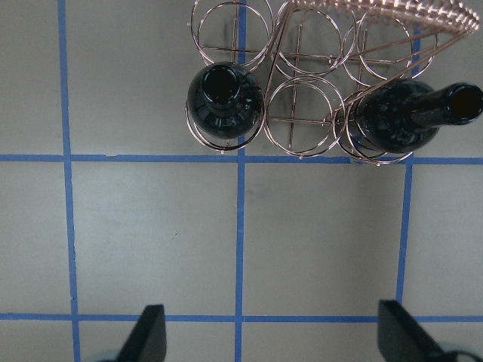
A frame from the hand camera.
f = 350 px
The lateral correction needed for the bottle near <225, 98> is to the left.
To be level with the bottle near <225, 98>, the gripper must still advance 3.3in.
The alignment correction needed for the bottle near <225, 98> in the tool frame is 1.0in to the left and 4.2in up.
